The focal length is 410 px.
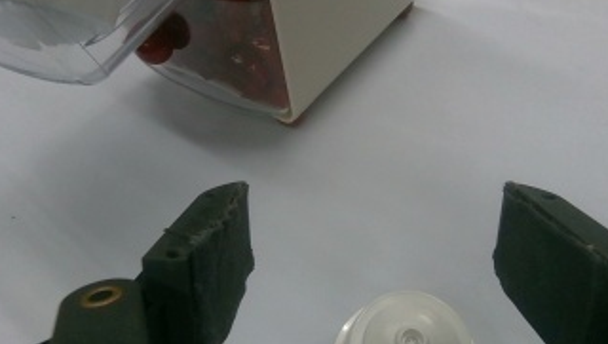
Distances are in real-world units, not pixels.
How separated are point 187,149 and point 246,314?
10.2cm

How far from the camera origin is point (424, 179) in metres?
0.196

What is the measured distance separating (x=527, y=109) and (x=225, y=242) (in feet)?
0.650

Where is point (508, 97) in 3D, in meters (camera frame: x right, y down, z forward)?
(0.115, -0.042, 0.224)

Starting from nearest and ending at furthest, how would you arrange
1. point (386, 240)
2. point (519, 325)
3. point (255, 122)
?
point (519, 325), point (386, 240), point (255, 122)

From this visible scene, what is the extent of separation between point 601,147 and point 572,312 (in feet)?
0.538

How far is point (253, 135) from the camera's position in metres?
0.230

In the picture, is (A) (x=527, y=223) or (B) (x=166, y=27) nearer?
(A) (x=527, y=223)

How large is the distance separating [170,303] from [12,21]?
0.088 m

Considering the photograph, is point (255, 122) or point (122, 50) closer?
point (122, 50)

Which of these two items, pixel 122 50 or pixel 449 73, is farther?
pixel 449 73

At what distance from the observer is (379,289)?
16.5 centimetres

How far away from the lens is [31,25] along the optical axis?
110 millimetres

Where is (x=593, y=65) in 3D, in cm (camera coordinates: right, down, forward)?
(17.2, -6.3, 23.2)

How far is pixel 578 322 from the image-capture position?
2.67 inches

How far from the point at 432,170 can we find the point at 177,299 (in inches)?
6.18

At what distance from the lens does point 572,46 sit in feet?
0.806

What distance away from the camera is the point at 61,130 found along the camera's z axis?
9.96 inches

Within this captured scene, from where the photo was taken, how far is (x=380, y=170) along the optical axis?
0.666 ft

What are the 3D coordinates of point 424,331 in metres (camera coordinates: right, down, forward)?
(0.036, 0.047, 0.119)

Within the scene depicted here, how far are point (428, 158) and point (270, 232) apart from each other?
86mm

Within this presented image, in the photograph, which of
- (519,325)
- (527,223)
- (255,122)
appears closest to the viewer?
(527,223)

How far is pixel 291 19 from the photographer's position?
0.172 meters
